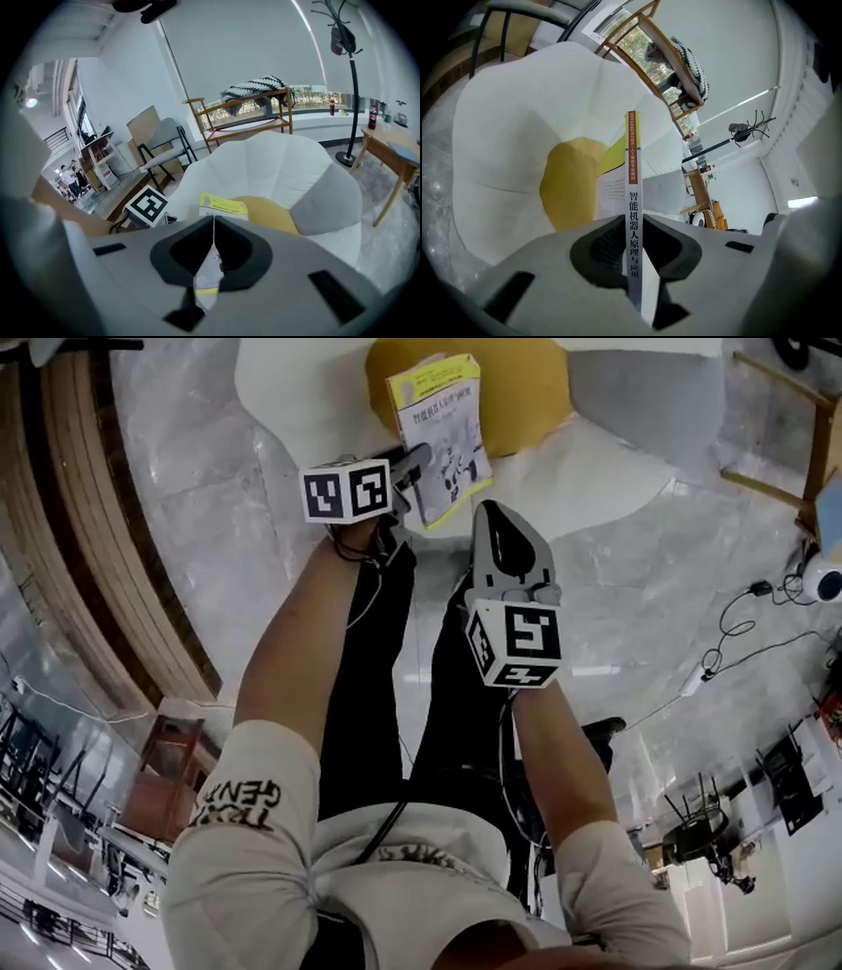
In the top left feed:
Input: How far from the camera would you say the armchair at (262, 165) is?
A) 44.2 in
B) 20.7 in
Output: B
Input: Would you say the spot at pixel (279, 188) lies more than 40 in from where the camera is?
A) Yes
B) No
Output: B
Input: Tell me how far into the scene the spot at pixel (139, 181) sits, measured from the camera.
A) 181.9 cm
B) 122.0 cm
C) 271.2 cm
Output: B
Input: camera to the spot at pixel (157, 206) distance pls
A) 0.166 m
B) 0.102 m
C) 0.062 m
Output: A
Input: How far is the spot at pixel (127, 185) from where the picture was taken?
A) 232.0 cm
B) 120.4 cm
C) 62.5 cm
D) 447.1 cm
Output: B
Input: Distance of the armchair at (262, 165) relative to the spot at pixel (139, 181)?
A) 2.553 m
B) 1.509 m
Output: B
